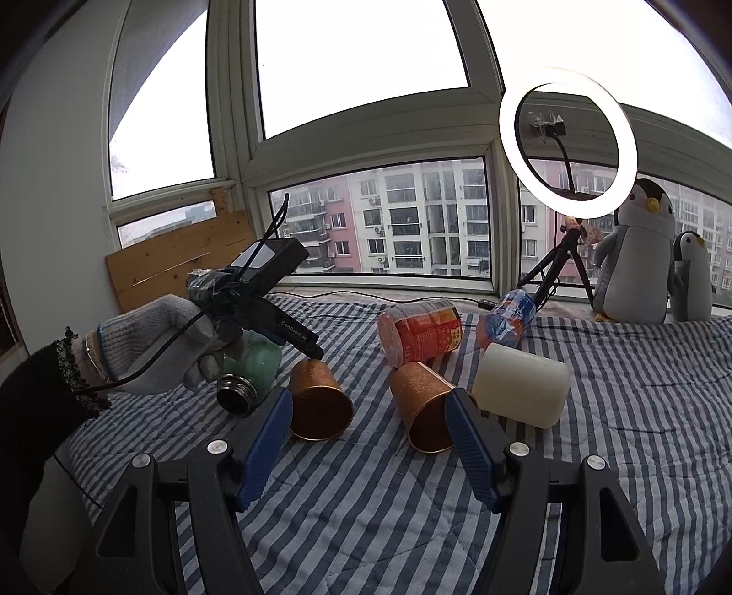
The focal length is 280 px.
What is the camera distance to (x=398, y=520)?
0.185m

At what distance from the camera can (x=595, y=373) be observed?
28.2 centimetres

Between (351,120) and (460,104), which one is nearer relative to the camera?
(460,104)

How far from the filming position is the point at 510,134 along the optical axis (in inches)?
14.55

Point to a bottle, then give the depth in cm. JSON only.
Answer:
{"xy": [508, 318], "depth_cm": 35.2}

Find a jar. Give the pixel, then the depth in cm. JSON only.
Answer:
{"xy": [421, 330], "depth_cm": 34.8}

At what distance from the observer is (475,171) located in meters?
0.520

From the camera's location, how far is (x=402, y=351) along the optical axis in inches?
13.60

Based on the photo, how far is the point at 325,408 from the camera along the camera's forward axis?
0.291m

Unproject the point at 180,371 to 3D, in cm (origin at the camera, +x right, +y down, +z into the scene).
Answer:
(-17.8, 5.2, 22.4)

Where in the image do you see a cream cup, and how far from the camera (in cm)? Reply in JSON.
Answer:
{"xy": [522, 389], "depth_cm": 23.4}

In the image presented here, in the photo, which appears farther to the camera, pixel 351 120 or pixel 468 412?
pixel 351 120

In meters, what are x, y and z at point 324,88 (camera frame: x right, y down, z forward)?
(-0.107, -0.574, 0.530)

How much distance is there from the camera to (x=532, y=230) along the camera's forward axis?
0.510m

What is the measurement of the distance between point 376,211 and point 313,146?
0.768 ft

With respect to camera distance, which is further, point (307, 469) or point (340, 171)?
point (340, 171)

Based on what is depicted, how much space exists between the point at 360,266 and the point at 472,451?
0.714m

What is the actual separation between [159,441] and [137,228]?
550 millimetres

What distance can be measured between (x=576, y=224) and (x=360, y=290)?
534 millimetres

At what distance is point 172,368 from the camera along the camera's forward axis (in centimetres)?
21.6
